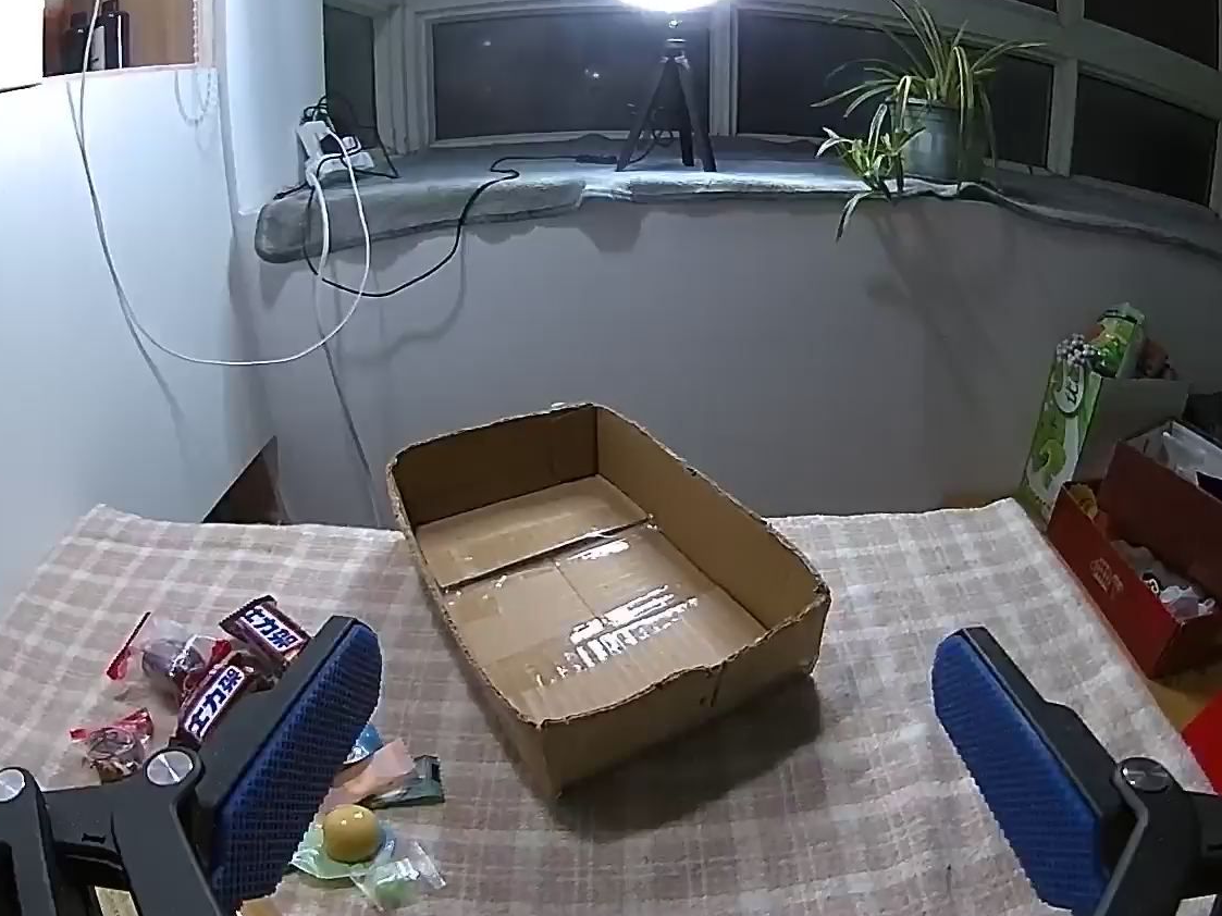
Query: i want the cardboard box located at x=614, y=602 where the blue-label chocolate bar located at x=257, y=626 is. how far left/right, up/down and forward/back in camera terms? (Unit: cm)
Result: 20.8 centimeters left, then 1.3 centimeters down, then 5.7 centimeters back
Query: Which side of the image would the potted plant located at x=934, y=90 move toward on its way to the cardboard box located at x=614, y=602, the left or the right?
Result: Left
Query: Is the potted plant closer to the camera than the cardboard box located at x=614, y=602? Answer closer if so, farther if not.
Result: Farther
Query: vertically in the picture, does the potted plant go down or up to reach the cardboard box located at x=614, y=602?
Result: Down
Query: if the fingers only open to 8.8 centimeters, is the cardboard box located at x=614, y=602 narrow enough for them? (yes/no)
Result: No
